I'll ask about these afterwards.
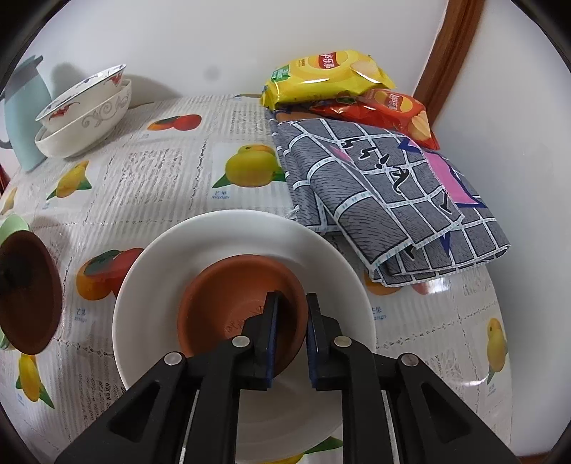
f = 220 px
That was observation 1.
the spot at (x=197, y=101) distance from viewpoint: 298 mm
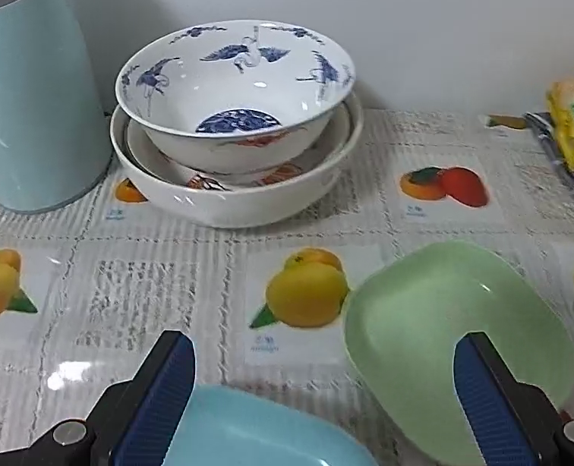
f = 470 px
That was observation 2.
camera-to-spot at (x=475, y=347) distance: 97 mm
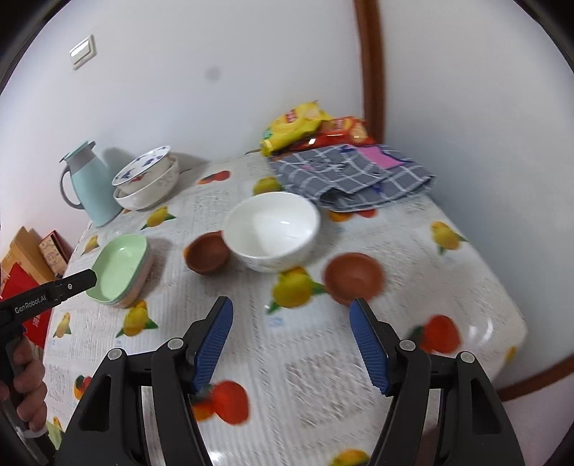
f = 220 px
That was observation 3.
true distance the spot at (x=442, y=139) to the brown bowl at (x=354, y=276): 410 mm
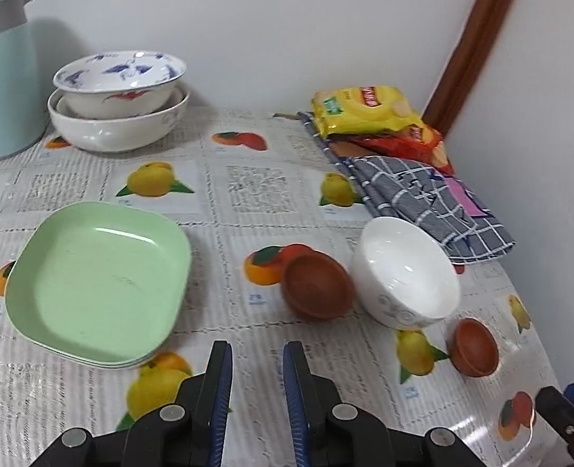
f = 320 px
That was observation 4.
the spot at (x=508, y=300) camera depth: 404 mm
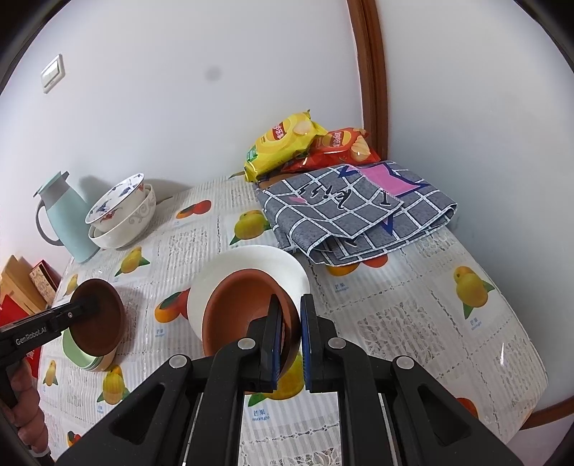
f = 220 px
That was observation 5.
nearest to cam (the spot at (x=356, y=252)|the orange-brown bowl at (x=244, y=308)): the orange-brown bowl at (x=244, y=308)
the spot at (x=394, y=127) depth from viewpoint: 481 mm
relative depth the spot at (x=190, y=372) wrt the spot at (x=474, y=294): -133 mm
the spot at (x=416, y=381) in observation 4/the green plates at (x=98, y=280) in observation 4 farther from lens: the spot at (x=416, y=381) in observation 4
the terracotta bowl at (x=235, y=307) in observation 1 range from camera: 125 mm
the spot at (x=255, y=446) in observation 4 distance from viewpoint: 195 mm
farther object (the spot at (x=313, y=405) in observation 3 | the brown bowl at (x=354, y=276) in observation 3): the brown bowl at (x=354, y=276) in observation 3
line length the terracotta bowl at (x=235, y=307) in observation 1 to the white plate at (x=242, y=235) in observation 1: 44 mm
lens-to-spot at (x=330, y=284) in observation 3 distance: 249 mm
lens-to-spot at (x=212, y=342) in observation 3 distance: 82 mm
